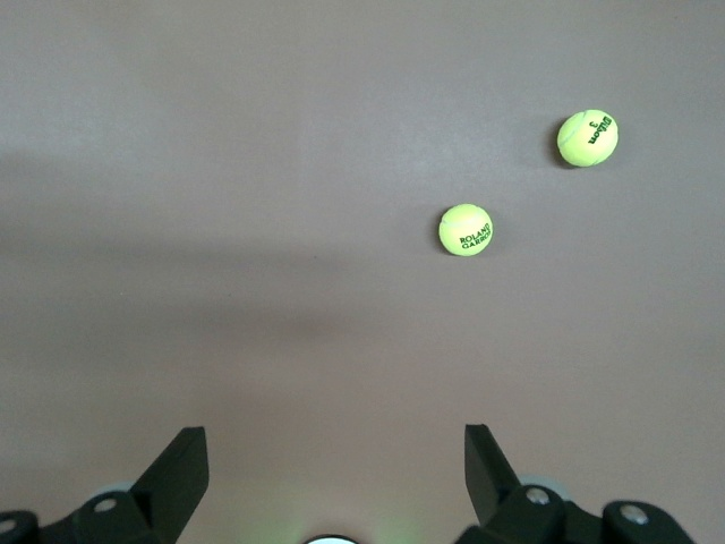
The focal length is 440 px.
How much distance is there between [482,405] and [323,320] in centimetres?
27.1

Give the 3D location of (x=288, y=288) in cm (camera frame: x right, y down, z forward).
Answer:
(-11.1, 2.1, 63.4)

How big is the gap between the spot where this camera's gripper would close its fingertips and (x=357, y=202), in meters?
0.473

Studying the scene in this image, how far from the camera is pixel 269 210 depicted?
0.614 m

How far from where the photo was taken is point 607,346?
25.08 inches

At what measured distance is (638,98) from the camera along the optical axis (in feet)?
1.893

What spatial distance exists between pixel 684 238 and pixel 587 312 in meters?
0.166

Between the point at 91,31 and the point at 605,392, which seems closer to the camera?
the point at 91,31

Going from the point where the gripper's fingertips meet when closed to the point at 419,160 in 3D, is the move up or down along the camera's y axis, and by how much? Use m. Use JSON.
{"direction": "up", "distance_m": 0.214}

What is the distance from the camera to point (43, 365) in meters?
0.665

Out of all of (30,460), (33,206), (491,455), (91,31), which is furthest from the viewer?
(30,460)

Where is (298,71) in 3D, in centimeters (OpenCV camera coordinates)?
(-8.9, -26.9, 58.1)

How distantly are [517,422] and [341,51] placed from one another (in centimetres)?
58.7

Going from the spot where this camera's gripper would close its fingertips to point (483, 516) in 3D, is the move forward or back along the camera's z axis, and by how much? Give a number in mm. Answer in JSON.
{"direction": "back", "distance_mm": 31}

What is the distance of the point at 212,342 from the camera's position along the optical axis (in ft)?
2.137

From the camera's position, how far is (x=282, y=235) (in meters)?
0.620

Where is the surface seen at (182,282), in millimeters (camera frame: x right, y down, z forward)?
(-265, 13, 636)

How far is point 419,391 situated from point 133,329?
0.439m

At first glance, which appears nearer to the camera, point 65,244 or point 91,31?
point 91,31

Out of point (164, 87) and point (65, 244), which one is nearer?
point (164, 87)

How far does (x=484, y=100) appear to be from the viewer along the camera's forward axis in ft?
1.910

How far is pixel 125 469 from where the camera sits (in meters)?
0.694

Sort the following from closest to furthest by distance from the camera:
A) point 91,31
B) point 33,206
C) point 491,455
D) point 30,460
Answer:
point 491,455, point 91,31, point 33,206, point 30,460

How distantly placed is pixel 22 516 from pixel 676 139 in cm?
73.5

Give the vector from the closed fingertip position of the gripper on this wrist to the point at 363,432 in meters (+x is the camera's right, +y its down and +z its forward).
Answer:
(0.008, 0.183, 0.508)

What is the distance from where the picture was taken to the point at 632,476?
673 millimetres

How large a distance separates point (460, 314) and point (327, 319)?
0.631 feet
